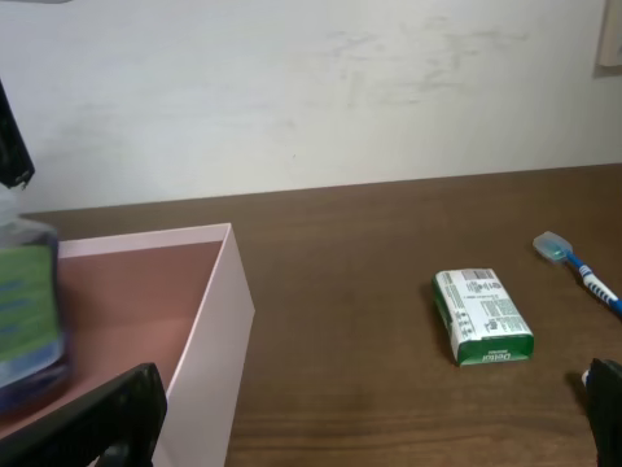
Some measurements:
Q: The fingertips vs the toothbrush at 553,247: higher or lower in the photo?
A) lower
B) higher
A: A
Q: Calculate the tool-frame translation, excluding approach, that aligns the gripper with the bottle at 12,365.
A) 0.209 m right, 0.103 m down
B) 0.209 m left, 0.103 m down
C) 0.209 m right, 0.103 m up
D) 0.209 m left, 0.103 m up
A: B
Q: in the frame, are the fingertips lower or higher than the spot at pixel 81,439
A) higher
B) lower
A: A
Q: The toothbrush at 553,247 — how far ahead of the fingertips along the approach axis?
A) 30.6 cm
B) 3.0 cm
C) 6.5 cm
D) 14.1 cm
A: A
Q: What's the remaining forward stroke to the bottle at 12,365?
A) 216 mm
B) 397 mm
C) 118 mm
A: C
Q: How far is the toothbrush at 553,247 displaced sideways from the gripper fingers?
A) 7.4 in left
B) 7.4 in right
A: B
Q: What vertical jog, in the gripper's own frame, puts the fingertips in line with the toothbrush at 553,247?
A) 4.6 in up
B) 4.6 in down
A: B
